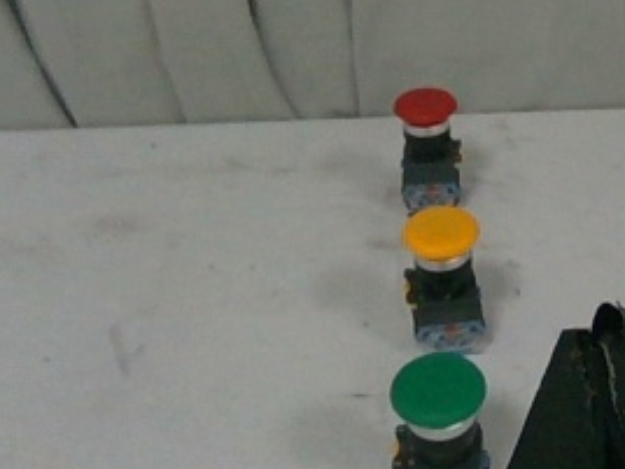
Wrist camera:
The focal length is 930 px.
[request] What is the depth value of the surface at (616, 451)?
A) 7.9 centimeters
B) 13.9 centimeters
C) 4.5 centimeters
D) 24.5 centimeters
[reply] A) 7.9 centimeters
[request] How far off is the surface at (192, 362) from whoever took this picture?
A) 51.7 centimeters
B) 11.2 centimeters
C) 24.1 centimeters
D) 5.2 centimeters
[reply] A) 51.7 centimeters
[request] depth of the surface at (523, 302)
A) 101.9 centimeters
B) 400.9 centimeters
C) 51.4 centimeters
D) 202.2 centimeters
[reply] C) 51.4 centimeters
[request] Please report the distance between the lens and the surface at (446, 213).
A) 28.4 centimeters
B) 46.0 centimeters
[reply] B) 46.0 centimeters
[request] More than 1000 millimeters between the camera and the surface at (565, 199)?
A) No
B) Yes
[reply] A) No
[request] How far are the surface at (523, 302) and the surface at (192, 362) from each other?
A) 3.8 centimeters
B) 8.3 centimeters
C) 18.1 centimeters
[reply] C) 18.1 centimeters
